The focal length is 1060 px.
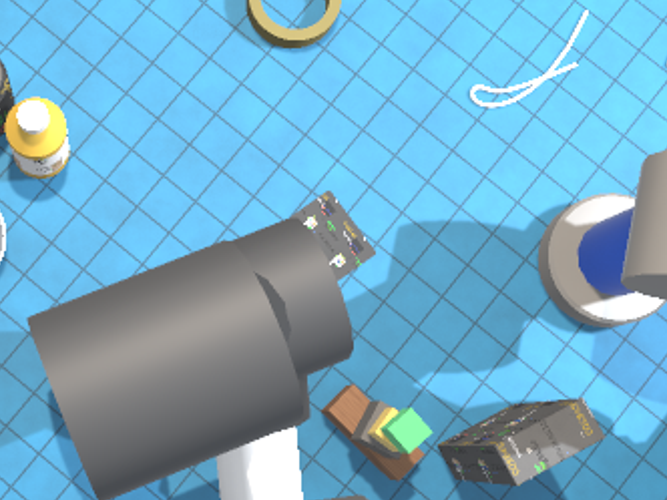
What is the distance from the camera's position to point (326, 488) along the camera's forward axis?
3.672 feet

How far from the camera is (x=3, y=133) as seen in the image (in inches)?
43.49

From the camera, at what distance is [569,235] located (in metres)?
1.185

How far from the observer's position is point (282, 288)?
0.672 meters

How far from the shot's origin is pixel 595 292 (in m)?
1.180

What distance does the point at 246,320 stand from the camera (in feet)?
1.663

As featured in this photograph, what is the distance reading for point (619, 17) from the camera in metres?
1.281

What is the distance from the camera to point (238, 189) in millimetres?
1157
